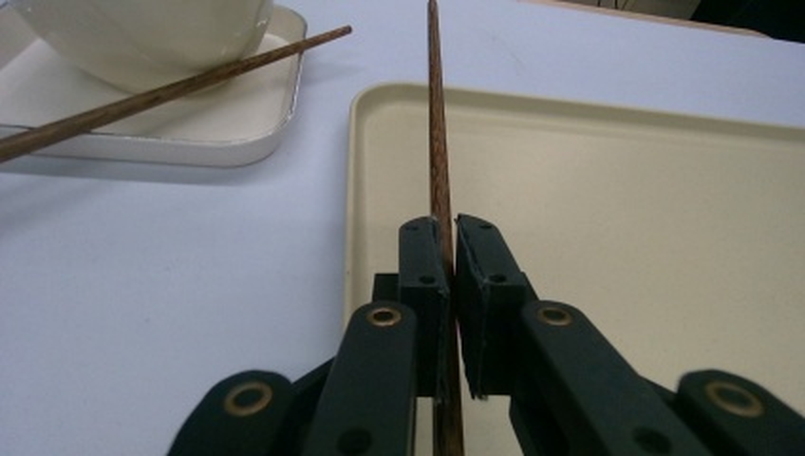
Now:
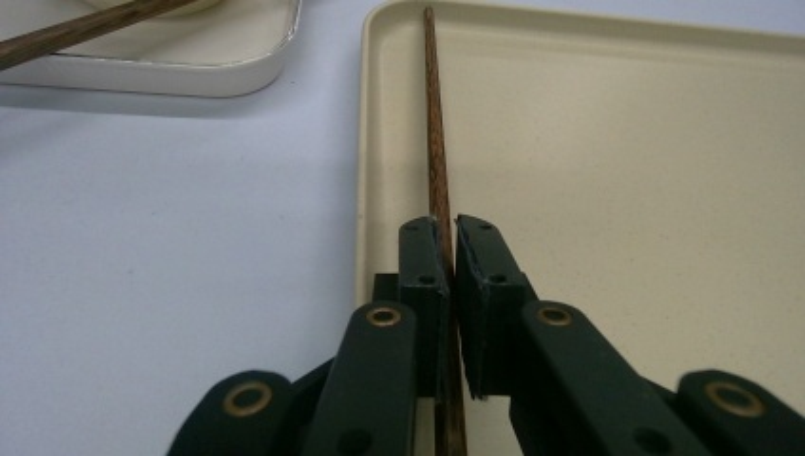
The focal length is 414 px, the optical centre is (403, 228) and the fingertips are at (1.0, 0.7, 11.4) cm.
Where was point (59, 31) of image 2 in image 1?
[95, 115]
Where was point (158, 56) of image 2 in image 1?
[174, 132]
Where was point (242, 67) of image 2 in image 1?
[247, 144]
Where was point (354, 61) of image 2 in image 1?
[342, 135]
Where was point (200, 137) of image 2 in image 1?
[208, 202]
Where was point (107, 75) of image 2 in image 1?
[130, 149]
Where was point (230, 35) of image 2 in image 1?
[235, 113]
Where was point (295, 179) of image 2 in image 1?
[291, 239]
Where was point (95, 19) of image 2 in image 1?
[125, 104]
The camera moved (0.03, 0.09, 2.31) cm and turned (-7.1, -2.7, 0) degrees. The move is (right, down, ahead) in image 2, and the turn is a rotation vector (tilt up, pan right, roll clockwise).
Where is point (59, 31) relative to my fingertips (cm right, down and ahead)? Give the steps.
Same point in image 1: (95, 115)
Lens distortion: small
With the camera's turn undone = (95, 115) rotated by (7.1, 2.7, 0) degrees = (112, 63)
Shift in x = 112 - 59 = 53 px
Pixels from centre = 112 - 403 = -291 px
Depth = (focal length × move right - pixels from centre × move ahead) / shift = (414 × 0.03 - (-291) × 2.31) / 53 = (12.42 - (-672.21)) / 53 = 684.63 / 53 = 12.9 cm
Right of the camera = (x - centre x) × depth / focal length = (59 - 403) × 12.9 / 414 = -10.7 cm
Down from the camera = (y - centre y) × depth / focal length = (31 - 228) × 12.9 / 414 = -6.1 cm
Offset = (right, down, depth) - fingertips = (-10.7, -6.1, 12.9) - (1.0, 0.7, 11.4) = (-11.7, -6.8, 1.5) cm
Would the fingertips close on that exact spot? no
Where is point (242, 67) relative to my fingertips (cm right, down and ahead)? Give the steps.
Same point in image 1: (247, 144)
Lens distortion: small
With the camera's turn undone = (247, 144) rotated by (7.1, 2.7, 0) degrees = (264, 91)
Shift in y = 91 - 67 = 24 px
Pixels from centre = 91 - 228 = -137 px
Depth = (focal length × move down - pixels from centre × move ahead) / shift = (414 × 0.09 - (-137) × 2.31) / 24 = (37.26 - (-316.47)) / 24 = 353.73 / 24 = 14.7 cm
Right of the camera = (x - centre x) × depth / focal length = (242 - 403) × 14.7 / 414 = -5.7 cm
Down from the camera = (y - centre y) × depth / focal length = (67 - 228) × 14.7 / 414 = -5.7 cm
Offset = (right, down, depth) - fingertips = (-5.7, -5.7, 14.7) - (1.0, 0.7, 11.4) = (-6.7, -6.4, 3.3) cm
Would the fingertips close on that exact spot? no
